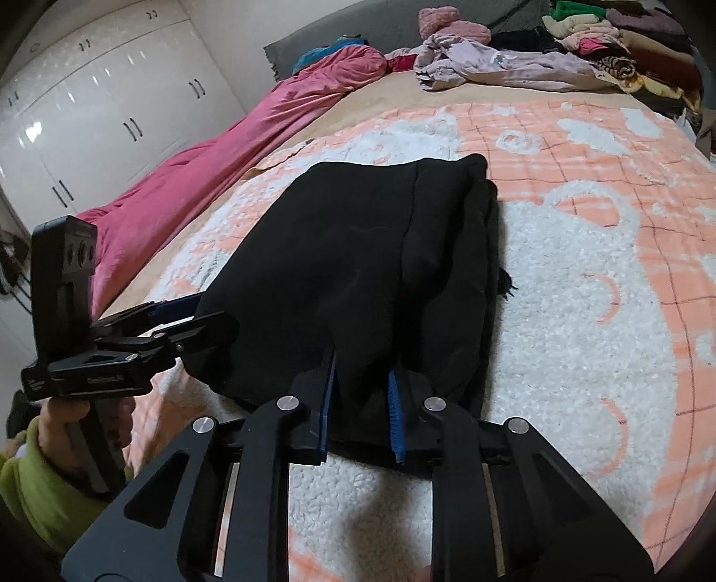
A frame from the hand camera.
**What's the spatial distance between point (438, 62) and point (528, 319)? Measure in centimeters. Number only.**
87.8

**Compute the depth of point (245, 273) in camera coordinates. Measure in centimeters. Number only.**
16.8

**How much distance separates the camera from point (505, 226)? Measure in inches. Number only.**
7.7

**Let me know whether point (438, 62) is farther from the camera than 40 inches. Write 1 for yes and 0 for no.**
0

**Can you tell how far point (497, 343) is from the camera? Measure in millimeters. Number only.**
141

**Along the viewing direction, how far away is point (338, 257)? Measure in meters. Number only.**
0.146

